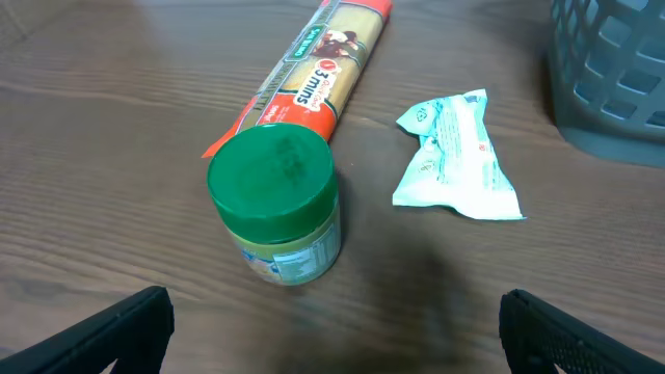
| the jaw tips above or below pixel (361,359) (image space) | above |
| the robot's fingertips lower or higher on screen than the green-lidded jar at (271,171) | lower |
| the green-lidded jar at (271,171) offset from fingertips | 31 millimeters left / 4 millimeters up / 86 millimeters forward |
